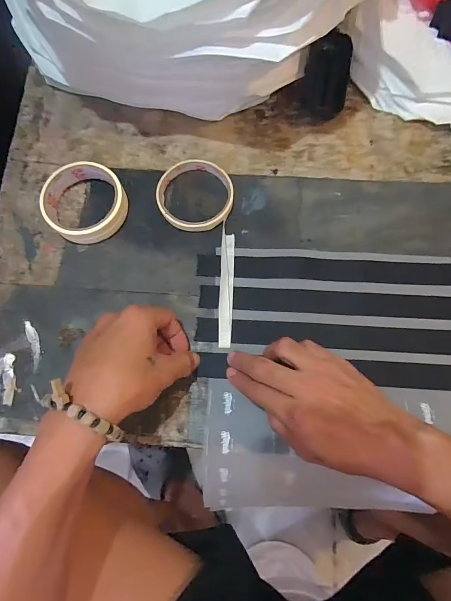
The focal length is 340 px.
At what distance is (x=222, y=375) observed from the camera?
0.341 m

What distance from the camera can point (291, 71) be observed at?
15.87 inches

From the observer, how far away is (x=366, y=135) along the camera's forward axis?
41.5cm

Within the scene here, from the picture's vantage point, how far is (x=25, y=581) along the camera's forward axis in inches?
8.67

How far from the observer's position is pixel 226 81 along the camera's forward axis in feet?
1.280

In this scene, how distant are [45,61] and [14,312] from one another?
310mm

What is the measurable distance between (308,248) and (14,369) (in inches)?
13.26

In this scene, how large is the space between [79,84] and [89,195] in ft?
0.467

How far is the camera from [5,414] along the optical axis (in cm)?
33.6

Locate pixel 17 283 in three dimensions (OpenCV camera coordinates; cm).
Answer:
(-22.6, -1.8, 37.0)

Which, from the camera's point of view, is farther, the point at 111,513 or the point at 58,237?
the point at 58,237

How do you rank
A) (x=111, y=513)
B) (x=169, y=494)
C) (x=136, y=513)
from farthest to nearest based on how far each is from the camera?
(x=169, y=494)
(x=136, y=513)
(x=111, y=513)

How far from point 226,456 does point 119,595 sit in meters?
0.158

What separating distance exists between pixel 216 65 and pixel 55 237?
265 mm

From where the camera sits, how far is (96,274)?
374mm

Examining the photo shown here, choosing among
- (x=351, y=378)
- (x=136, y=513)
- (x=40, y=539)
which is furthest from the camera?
(x=136, y=513)

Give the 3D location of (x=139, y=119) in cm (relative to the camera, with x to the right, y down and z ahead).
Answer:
(-10.7, -22.5, 42.2)

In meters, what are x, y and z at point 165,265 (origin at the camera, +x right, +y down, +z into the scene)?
(-0.066, -0.039, 0.375)

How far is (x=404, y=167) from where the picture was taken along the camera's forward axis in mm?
404

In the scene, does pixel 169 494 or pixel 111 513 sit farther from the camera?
pixel 169 494

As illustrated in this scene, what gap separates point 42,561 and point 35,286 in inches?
9.96

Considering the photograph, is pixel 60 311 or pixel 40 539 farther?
pixel 60 311

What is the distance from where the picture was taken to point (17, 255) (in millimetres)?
377
